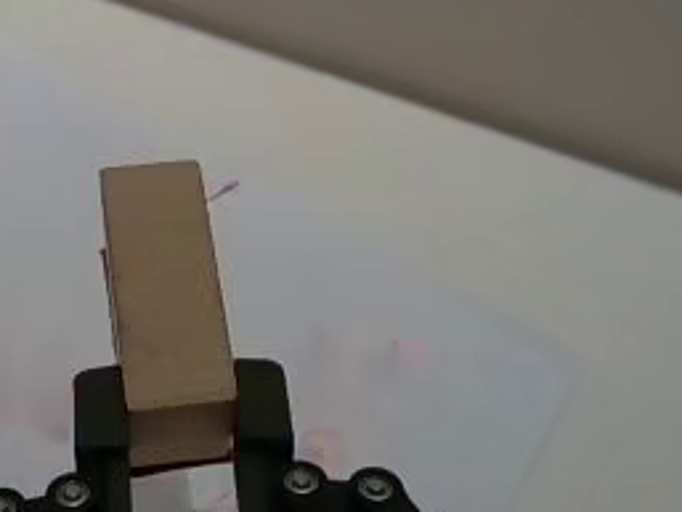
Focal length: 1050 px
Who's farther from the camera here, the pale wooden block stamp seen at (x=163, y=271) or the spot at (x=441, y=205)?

The spot at (x=441, y=205)

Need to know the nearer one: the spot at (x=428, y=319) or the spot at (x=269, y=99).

The spot at (x=428, y=319)

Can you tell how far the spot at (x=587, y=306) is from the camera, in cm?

35.2 centimetres

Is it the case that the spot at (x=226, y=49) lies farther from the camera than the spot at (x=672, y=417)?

Yep

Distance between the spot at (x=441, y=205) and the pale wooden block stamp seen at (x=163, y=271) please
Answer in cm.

21.4 centimetres

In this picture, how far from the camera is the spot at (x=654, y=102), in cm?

41.3 centimetres

